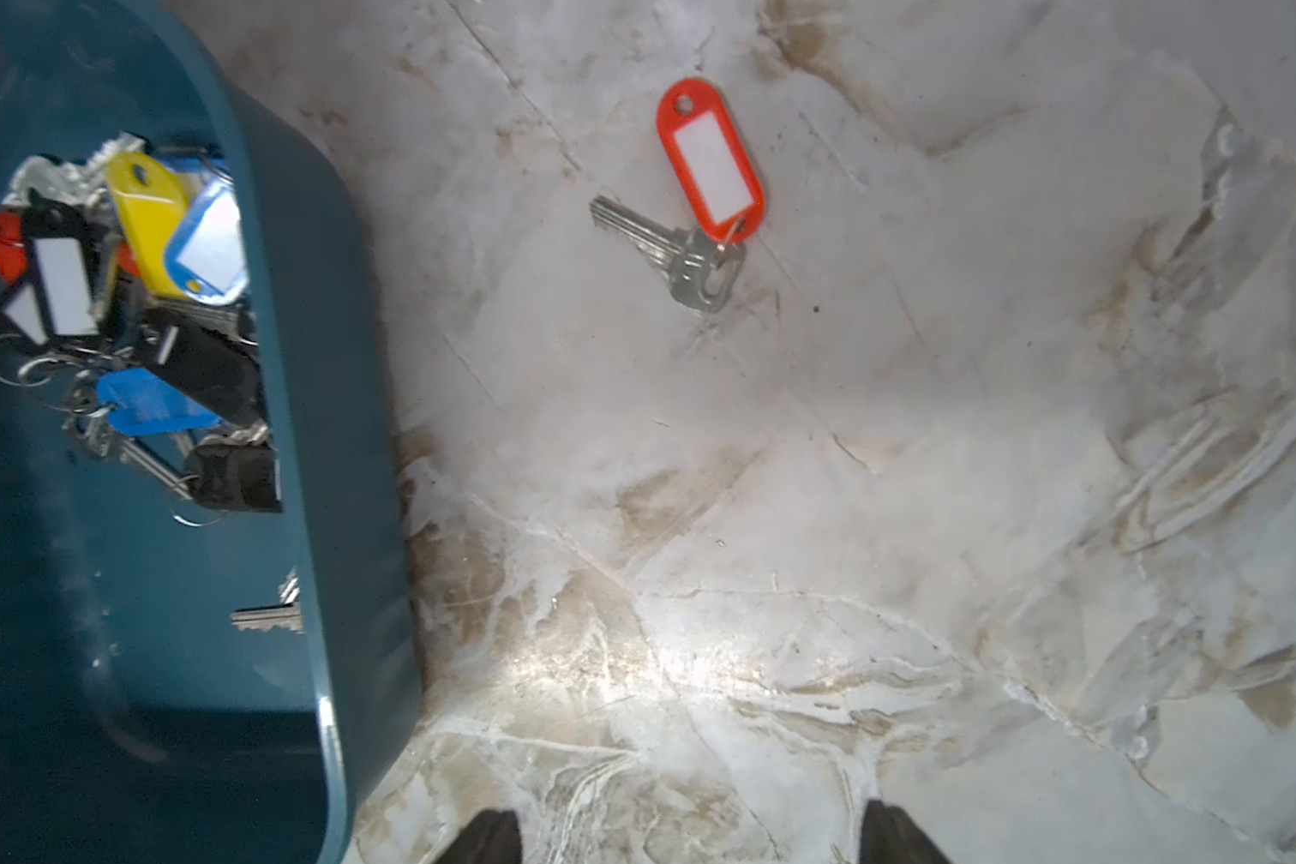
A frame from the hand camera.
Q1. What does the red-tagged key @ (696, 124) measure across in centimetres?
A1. 2.2 centimetres

